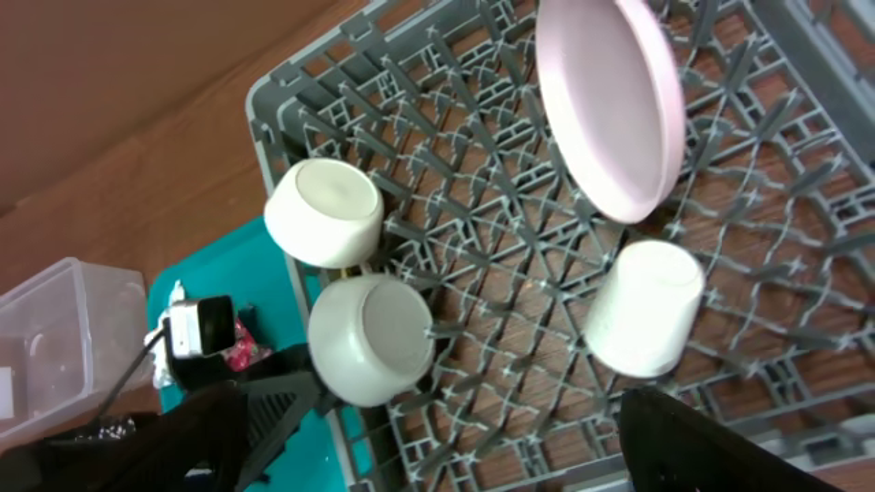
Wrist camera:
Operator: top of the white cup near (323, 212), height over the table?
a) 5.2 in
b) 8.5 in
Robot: a
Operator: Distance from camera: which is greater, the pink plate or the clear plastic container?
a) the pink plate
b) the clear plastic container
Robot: b
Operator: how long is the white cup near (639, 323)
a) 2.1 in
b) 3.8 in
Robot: b
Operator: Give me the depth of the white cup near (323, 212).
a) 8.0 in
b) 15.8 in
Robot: b
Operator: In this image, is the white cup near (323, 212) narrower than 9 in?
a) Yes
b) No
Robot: a
